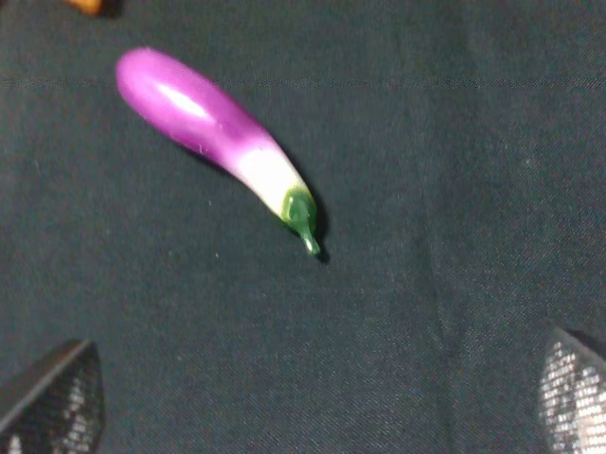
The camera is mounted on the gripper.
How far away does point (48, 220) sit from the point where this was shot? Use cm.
about 39.5 cm
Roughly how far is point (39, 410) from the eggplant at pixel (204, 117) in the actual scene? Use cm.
about 29.3 cm
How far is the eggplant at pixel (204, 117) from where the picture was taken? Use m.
about 0.371 m
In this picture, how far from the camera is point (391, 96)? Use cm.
about 42.5 cm
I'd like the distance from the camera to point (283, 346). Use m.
about 0.360 m
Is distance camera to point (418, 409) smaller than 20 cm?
no
